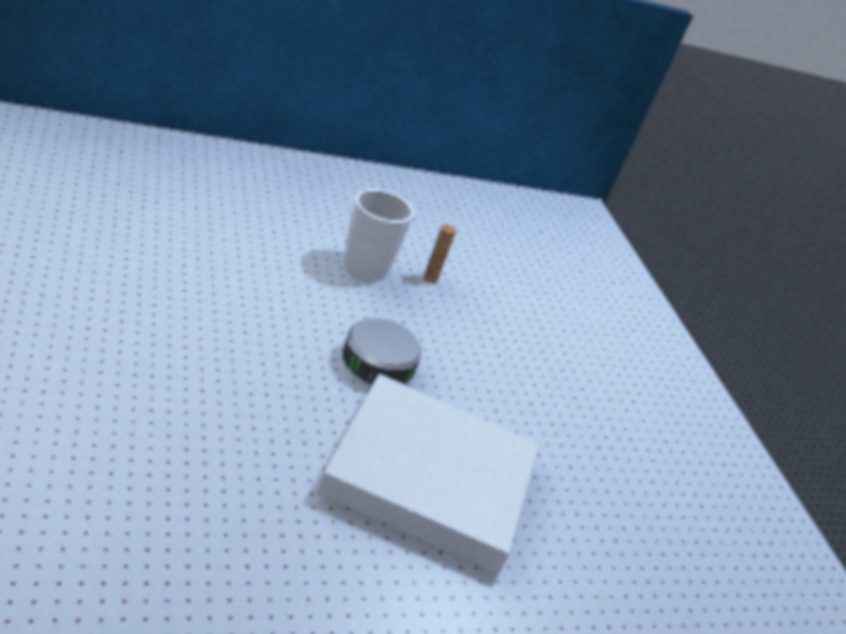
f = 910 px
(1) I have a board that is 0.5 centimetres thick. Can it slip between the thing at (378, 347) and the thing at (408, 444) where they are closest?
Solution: yes
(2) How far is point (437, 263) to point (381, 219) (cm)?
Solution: 11.7
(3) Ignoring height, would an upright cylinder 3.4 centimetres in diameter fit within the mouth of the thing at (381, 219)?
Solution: yes
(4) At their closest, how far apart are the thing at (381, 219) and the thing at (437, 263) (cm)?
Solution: 4.1
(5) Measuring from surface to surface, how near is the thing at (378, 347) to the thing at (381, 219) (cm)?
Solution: 10.9
